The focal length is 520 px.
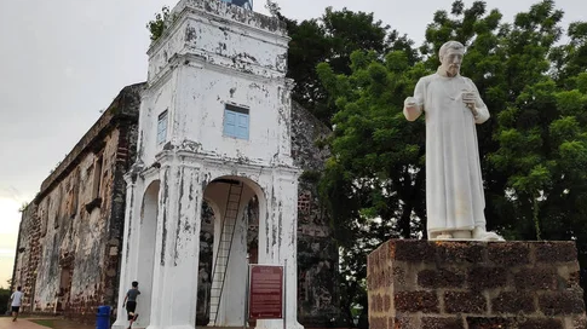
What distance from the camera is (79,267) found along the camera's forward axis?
15.7 meters

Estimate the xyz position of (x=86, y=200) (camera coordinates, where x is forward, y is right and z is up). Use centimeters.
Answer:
(1643, -654, -113)

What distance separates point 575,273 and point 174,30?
10.0m

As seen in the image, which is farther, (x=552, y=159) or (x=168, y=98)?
(x=168, y=98)

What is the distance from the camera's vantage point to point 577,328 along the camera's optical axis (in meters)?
3.81

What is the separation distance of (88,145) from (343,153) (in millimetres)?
9197

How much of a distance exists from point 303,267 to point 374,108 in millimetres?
5605

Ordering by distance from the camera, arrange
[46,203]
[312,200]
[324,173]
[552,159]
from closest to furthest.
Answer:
[552,159] → [324,173] → [312,200] → [46,203]

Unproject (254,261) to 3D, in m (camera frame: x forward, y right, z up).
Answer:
(14.98, -1.11, -2.79)

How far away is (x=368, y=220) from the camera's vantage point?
1383 cm

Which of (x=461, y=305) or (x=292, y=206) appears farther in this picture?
(x=292, y=206)

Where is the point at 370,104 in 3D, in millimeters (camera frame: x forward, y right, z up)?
(11704, 1726, 1337)

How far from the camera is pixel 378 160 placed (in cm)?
1094

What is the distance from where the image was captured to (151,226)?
38.6ft

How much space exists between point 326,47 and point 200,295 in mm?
12011

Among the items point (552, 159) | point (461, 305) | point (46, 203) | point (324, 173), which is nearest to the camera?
point (461, 305)

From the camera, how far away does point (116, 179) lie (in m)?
13.8

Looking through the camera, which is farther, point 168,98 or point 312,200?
point 312,200

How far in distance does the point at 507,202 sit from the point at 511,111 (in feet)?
5.72

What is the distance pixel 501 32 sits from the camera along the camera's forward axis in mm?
11589

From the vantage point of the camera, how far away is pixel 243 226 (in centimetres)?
1283

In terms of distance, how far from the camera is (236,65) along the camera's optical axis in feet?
38.1

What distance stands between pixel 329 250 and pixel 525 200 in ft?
22.6
